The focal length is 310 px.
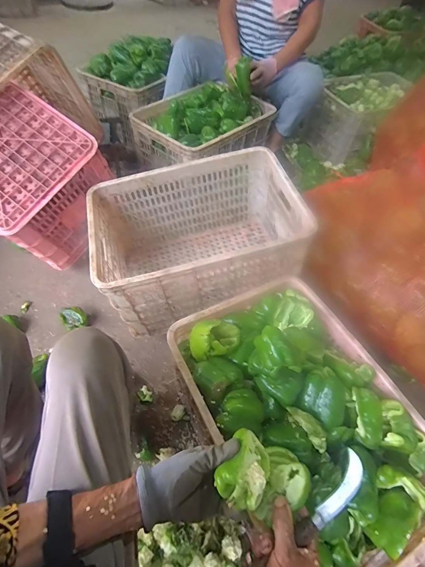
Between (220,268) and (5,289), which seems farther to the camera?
(5,289)

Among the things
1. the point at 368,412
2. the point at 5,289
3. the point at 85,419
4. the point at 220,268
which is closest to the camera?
the point at 85,419

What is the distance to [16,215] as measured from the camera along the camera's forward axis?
802 millimetres

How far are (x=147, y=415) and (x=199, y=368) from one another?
362 millimetres

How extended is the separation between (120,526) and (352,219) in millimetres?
1045

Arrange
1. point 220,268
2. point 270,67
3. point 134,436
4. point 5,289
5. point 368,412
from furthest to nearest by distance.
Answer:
point 270,67 > point 5,289 > point 134,436 > point 220,268 > point 368,412

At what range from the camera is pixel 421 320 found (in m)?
0.804

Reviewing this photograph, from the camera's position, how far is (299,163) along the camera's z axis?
6.111 feet

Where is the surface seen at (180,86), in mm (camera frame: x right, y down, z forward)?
(-153, -956, 1499)

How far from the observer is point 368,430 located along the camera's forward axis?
55.4 cm

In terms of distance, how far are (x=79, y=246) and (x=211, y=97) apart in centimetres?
87.3

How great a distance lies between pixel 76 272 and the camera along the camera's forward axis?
3.719ft

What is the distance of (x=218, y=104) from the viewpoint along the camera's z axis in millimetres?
1335

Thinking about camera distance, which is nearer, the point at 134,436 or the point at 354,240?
the point at 134,436

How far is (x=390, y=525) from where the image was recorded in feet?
1.599

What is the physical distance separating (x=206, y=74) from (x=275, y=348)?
154.6 centimetres

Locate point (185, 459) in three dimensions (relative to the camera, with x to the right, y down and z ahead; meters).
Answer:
(-0.032, 0.212, 0.373)

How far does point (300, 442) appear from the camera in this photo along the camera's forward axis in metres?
0.546

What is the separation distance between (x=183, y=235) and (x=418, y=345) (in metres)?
0.822

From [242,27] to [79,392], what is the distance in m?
1.734

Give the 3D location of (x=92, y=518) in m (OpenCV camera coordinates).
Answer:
(-0.123, 0.242, 0.318)

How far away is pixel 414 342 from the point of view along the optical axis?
0.836 meters

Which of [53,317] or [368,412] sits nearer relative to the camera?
[368,412]
